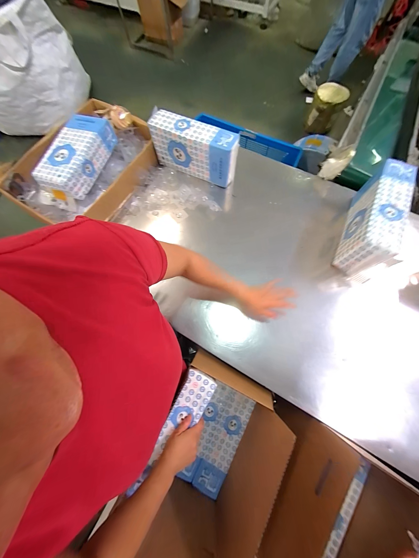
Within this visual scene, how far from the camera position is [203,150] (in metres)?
0.657

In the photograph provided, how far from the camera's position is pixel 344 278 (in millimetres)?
670

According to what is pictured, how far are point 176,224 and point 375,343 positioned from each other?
30.76 inches

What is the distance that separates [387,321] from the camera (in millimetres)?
636

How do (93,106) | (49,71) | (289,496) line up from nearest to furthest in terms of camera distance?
(289,496), (93,106), (49,71)

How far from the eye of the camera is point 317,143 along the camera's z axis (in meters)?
1.325

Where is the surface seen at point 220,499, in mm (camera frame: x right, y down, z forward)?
(32, 671, 576)

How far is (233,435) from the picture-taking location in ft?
2.054

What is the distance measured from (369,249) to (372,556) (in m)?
0.752

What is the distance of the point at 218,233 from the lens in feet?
2.391

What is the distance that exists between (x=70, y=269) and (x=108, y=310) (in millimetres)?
58

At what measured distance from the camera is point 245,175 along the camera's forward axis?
744 mm

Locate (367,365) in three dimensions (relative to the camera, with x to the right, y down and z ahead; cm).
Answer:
(46.4, 25.4, 55.5)

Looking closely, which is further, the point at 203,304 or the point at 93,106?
the point at 93,106

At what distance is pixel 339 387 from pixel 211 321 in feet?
1.319

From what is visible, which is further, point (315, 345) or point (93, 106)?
point (93, 106)

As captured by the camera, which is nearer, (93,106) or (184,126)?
(184,126)

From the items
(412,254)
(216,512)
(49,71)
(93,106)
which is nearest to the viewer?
(216,512)

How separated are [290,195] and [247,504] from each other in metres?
1.109

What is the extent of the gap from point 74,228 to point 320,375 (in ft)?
2.164

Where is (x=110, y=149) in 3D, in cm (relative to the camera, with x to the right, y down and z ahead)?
(-39.4, -51.7, 75.4)

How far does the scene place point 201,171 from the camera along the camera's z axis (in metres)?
0.746

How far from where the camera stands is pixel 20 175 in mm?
716
